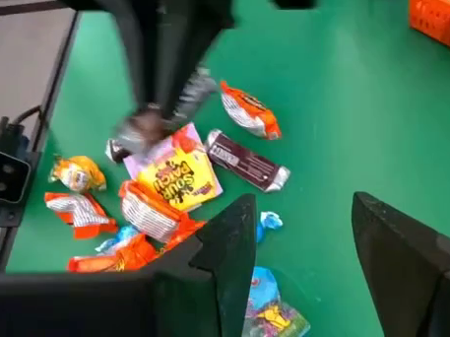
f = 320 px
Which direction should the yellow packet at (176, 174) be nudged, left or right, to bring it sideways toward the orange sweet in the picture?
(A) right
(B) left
A
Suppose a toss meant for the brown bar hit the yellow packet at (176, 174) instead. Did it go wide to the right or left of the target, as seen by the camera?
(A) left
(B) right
A
